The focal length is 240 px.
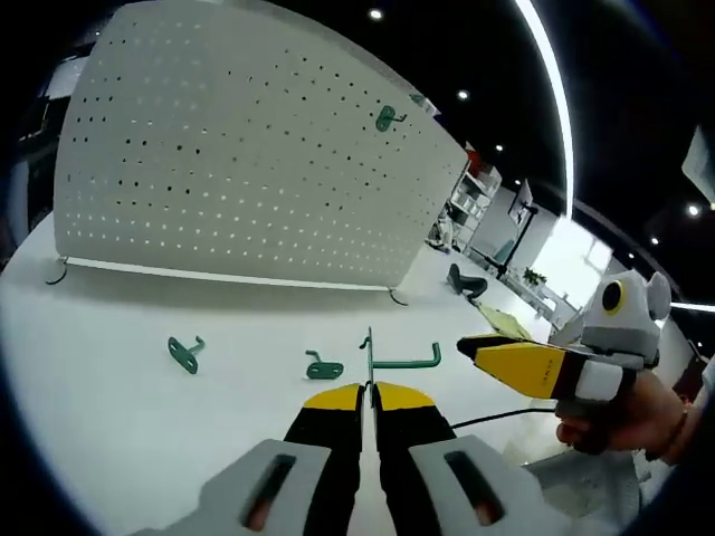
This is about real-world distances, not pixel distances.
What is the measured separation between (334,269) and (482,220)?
516.2 centimetres

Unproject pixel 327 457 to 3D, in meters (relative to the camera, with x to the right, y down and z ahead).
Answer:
(-0.010, 0.052, 0.052)

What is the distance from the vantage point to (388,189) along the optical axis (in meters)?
0.389

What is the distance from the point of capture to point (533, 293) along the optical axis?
2.721 m

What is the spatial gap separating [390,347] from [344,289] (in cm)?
15.7

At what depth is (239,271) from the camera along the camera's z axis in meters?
0.327

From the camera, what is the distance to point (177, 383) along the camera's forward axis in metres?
0.152

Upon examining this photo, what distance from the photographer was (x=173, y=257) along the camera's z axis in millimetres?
250

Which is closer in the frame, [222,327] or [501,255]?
[222,327]

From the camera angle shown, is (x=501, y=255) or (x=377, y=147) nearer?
(x=377, y=147)

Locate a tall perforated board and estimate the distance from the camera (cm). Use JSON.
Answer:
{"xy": [223, 168], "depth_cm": 23.2}

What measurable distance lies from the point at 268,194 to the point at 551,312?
353.9cm

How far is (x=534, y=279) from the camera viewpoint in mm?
3125

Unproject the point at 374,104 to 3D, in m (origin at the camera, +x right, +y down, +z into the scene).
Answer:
(0.017, -0.245, 0.280)

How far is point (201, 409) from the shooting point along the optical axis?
148 mm

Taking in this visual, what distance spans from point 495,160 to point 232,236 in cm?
558.1

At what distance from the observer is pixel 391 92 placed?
27.7 centimetres

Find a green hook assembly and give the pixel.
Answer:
(402, 364)

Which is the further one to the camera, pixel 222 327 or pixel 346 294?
pixel 346 294
